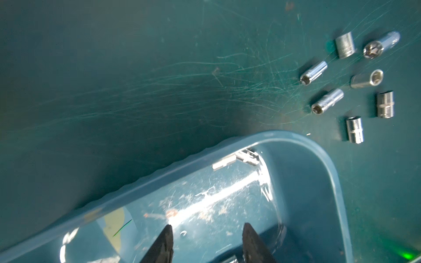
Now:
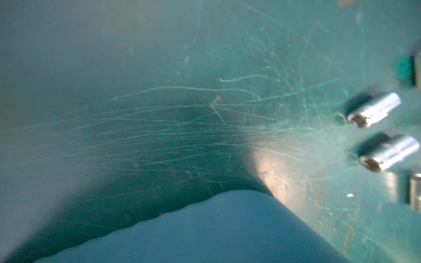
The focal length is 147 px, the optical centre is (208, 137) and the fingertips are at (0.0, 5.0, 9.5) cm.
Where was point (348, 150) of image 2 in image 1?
[303, 101]
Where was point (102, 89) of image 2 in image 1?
[144, 65]
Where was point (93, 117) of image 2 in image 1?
[138, 83]
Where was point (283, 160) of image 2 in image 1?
[261, 110]
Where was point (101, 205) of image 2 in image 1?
[142, 146]
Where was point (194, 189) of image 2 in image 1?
[204, 132]
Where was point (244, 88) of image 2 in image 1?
[233, 62]
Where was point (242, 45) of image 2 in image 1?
[229, 35]
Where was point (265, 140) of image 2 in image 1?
[248, 96]
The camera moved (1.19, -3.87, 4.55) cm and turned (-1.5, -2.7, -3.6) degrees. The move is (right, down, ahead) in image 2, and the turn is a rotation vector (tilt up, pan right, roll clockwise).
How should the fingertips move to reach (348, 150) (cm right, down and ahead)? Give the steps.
Match in image 1: (303, 101)
Lens distortion: small, but non-square pixels can throw off triangulation
Depth ≈ 9.6 cm
Right of the camera = (x - centre x) * depth / focal length = (348 - 208) * 9.6 / 147 = 9.1 cm
Down from the camera = (y - centre y) * depth / focal length = (150 - 137) * 9.6 / 147 = 0.8 cm
From the fingertips = (right, down, depth) - fingertips = (9.1, 0.8, 9.6) - (0.0, 5.0, 9.5) = (9.1, -4.2, 0.1) cm
Would closing now pinch that exact spot? no
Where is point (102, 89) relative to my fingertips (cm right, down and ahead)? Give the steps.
Match in image 1: (144, 65)
Lens distortion: small
Without the rotation = (144, 65) rotated by (1.5, 2.7, 3.6) degrees = (156, 58)
Shift in x = 156 - 102 = 54 px
Pixels from centre = 156 - 208 = -52 px
Depth = (focal length * move right - pixels from centre * move ahead) / shift = (147 * 1.19 - (-52) * 4.55) / 54 = (174.93 - (-236.6)) / 54 = 411.53 / 54 = 7.6 cm
Right of the camera ≈ -5.5 cm
Down from the camera ≈ -2.3 cm
From the fingertips = (right, down, depth) - fingertips = (-5.5, -2.3, 7.6) - (0.0, 5.0, 9.5) = (-5.5, -7.3, -1.9) cm
Would closing now pinch that exact spot? no
